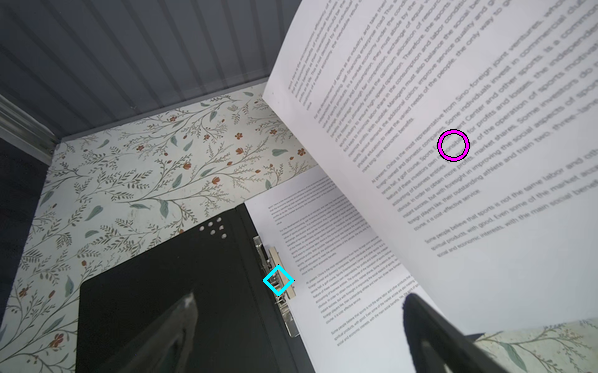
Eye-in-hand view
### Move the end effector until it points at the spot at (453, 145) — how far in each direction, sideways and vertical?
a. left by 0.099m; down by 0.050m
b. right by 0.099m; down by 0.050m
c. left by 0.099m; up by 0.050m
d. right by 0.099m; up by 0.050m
d

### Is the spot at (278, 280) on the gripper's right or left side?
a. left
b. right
a

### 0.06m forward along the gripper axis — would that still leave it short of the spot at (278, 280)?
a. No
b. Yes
b

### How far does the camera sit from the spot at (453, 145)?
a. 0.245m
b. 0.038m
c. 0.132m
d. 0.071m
c

